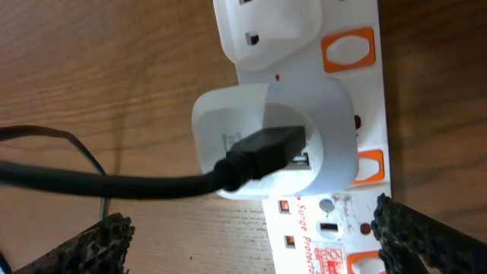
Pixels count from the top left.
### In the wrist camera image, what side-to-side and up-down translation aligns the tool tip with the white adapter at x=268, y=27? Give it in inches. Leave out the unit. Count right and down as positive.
0.5, -2.7

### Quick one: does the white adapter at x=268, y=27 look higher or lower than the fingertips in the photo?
higher

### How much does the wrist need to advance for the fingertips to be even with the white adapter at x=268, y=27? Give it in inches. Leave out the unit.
1.9

